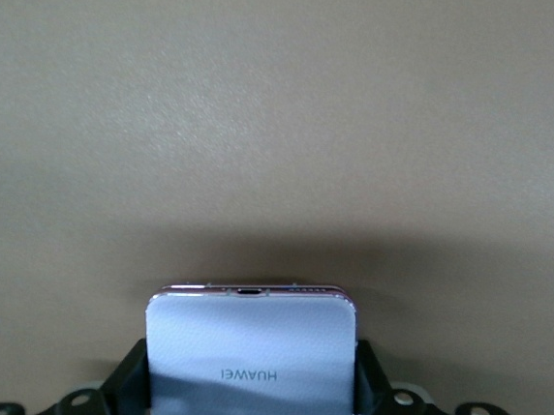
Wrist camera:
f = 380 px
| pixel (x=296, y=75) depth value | 14.4 centimeters |
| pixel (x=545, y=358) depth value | 15.2 centimeters |
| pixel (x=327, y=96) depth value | 14.5 centimeters |
